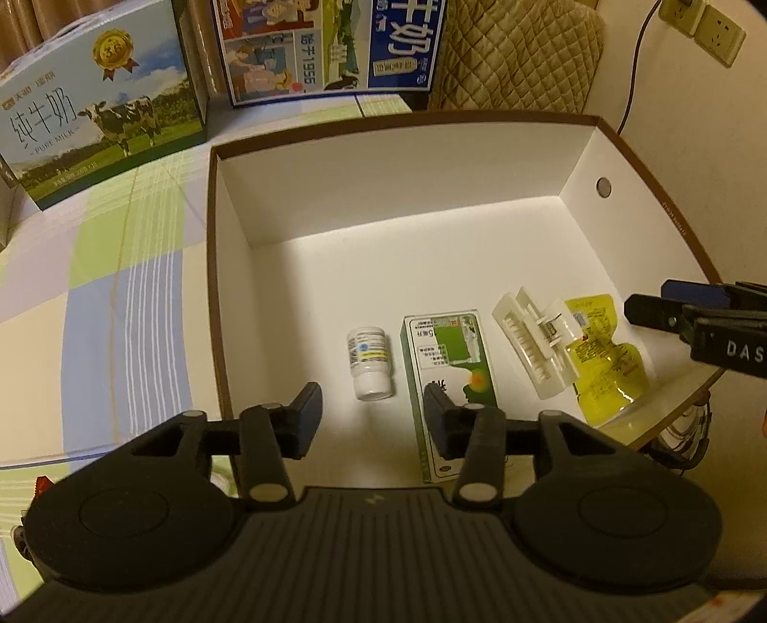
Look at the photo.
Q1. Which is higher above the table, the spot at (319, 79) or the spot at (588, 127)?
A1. The spot at (588, 127).

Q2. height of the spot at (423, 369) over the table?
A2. Approx. 0.036 m.

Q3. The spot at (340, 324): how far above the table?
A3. Approx. 0.000 m.

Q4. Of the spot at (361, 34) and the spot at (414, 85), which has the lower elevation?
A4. The spot at (414, 85).

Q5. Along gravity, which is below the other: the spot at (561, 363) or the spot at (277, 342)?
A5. The spot at (277, 342).

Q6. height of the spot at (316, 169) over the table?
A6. Approx. 0.080 m.

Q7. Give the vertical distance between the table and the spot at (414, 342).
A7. Approx. 0.036 m.

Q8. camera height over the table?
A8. Approx. 0.257 m.

